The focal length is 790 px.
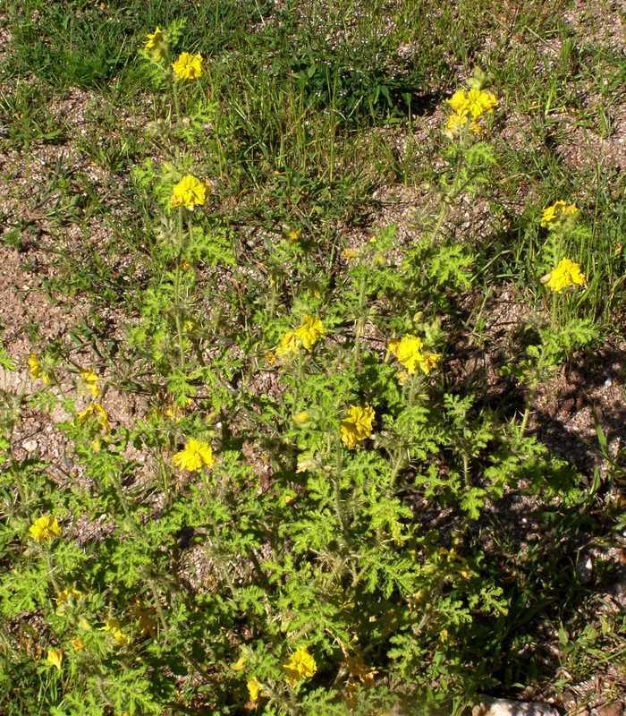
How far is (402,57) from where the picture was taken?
582 cm

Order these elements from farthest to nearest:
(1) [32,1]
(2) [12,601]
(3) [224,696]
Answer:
(1) [32,1], (3) [224,696], (2) [12,601]

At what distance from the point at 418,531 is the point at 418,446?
1013 millimetres

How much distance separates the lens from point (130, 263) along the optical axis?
479 centimetres

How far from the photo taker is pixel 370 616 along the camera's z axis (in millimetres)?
3254

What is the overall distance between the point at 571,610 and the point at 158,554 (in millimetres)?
1878

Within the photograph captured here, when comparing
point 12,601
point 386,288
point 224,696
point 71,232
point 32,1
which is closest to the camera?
point 12,601

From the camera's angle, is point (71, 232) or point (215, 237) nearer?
point (215, 237)

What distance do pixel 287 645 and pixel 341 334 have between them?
1936mm

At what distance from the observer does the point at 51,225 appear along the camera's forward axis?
490 cm

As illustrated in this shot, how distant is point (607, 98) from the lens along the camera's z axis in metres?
5.39

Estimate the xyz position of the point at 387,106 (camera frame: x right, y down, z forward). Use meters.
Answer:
(0.51, -1.73, 5.43)

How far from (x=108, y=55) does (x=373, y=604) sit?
14.2 ft

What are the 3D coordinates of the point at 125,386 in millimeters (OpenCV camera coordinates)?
(-999, 150, 4207)

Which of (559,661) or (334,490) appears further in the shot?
(559,661)

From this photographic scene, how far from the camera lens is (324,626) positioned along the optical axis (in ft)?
9.11

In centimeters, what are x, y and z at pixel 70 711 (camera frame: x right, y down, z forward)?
(-87, 126, 283)

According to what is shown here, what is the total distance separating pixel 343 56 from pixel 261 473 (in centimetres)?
311

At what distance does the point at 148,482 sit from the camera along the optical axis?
3975mm

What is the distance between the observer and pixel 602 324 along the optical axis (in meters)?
4.25

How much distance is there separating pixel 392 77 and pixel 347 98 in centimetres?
38

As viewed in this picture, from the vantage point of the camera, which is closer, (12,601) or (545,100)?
(12,601)

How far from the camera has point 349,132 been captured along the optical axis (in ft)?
17.6
